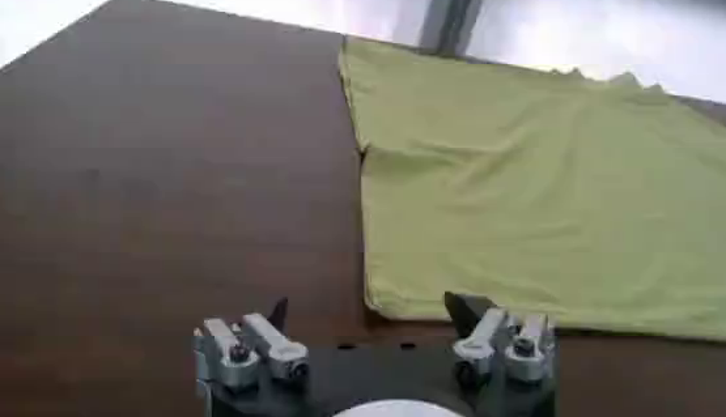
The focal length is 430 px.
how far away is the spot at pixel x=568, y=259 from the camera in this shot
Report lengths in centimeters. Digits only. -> 33.0
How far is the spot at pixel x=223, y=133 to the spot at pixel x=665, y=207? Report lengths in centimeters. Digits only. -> 42.5
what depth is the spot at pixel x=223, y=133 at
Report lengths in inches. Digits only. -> 15.4
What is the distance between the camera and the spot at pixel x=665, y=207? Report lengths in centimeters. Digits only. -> 42.2
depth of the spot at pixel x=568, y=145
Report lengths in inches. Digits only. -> 19.2
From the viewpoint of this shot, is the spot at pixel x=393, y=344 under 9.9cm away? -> No
